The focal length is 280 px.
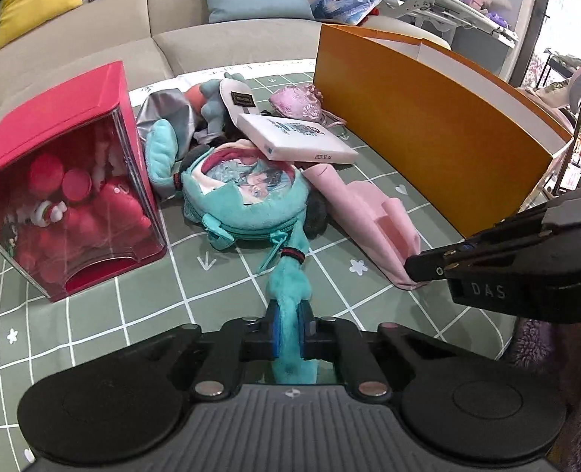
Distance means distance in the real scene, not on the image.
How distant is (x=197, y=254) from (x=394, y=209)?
0.140 m

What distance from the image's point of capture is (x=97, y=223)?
13.9 cm

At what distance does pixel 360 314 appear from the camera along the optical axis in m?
0.168

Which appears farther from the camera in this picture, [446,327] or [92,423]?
[446,327]

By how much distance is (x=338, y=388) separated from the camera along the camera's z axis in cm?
6.0

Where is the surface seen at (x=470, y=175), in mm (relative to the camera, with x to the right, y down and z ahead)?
(147, -50, 189)

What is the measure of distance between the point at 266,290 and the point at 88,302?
0.424 ft

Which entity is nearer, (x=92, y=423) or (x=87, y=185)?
(x=92, y=423)

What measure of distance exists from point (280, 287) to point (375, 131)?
207mm

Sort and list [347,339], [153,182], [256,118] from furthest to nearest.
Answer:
[256,118], [153,182], [347,339]

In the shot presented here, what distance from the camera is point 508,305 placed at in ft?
0.262

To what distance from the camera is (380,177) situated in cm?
25.6

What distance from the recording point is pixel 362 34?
29.3 centimetres

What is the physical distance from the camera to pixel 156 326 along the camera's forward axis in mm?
152

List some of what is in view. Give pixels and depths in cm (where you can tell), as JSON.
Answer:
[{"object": "teal plush pouch", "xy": [243, 203], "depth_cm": 17.3}, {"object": "beige sofa", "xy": [142, 37]}, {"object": "worktop", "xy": [142, 309], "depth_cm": 15.7}]

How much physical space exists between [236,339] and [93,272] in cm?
14.3

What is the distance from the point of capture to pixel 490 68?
136.5cm

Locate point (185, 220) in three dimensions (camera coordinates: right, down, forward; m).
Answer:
(-0.081, -0.012, 0.204)
